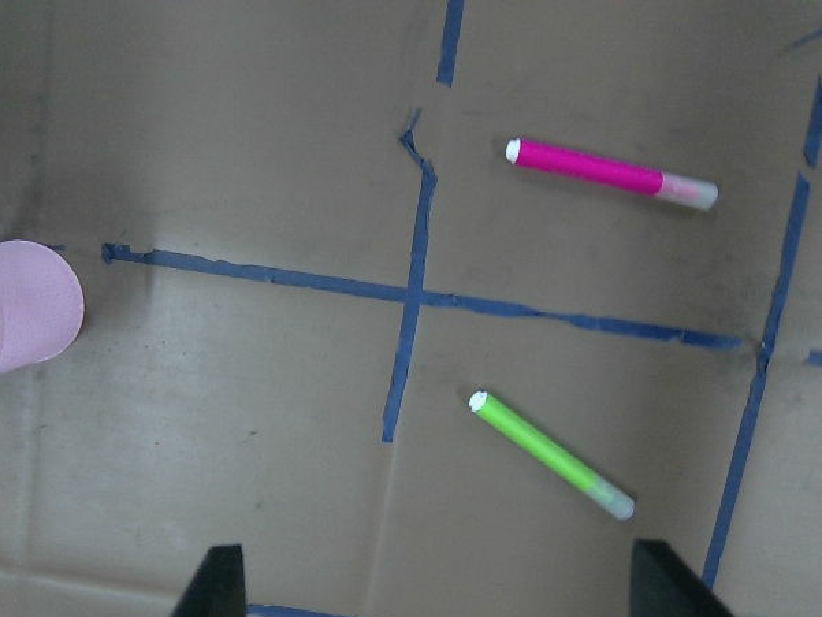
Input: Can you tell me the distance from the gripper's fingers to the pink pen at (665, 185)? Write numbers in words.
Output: Three hundred twenty-two millimetres.
